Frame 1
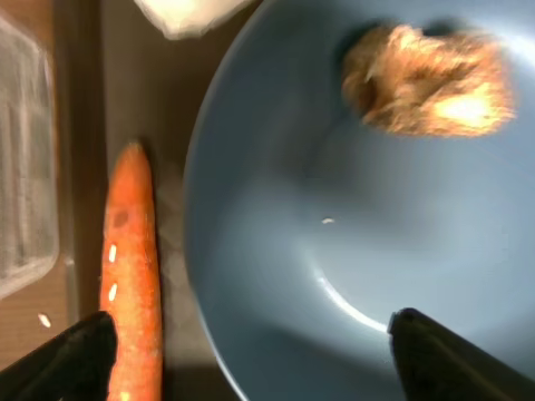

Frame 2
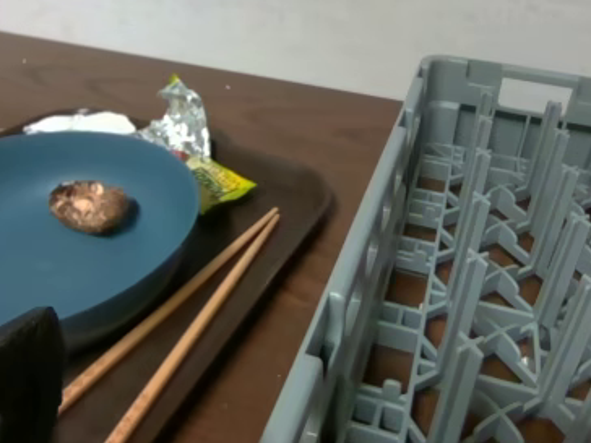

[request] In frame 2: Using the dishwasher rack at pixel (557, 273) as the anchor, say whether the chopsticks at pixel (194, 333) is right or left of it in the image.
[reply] left
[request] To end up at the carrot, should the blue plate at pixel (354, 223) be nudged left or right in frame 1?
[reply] left
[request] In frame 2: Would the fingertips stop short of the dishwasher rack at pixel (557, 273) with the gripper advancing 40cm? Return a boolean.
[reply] False
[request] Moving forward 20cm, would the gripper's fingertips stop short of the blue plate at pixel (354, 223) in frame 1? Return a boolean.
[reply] False
